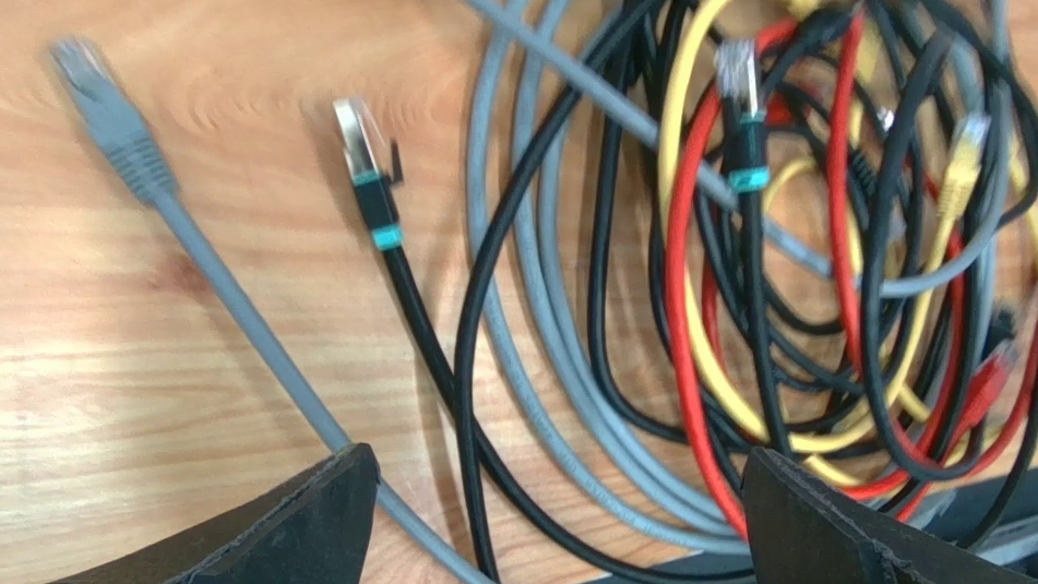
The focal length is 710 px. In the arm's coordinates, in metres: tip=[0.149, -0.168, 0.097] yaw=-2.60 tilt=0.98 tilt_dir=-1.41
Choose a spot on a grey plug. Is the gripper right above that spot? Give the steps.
Grey plug: at (100, 109)
Spot straight below the gripper: (420, 438)
Offset right in the picture ≈ -0.090 m
Offset up in the picture ≈ 0.088 m
Picture right, in the arm's axes = (cos(yaw), sin(yaw)) = (cos(-2.60), sin(-2.60)) = (-0.857, -0.516)
Picture up, in the arm's axes = (-sin(yaw), cos(yaw)) = (0.516, -0.857)
Move = offset right × picture right + offset up × picture up = -0.090 × (-0.857, -0.516) + 0.088 × (0.516, -0.857) = (0.123, -0.029) m
New position = tip + move = (0.149, -0.168) + (0.123, -0.029) = (0.272, -0.197) m
Distance to move = √(0.123² + (-0.029)²) = 0.126 m
Lined up (within 0.02 m)? 0.126 ≥ 0.02, so no
